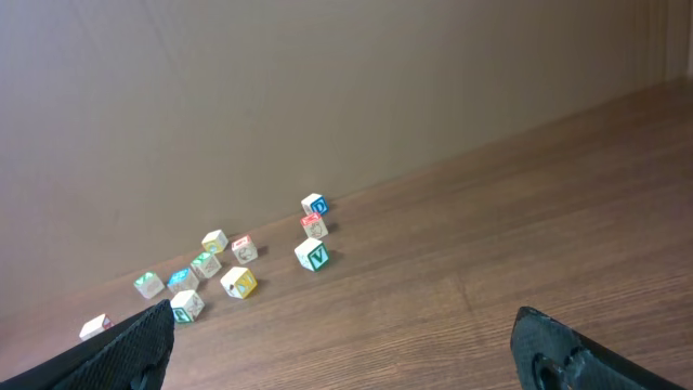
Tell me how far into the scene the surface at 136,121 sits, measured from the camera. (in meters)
0.563 meters
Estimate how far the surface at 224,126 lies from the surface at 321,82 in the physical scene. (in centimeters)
17.2 centimeters
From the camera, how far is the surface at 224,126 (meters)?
0.572 meters
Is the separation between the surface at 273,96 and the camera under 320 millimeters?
no
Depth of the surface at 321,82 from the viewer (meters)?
0.546 meters
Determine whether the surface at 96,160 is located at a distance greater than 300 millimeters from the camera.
yes
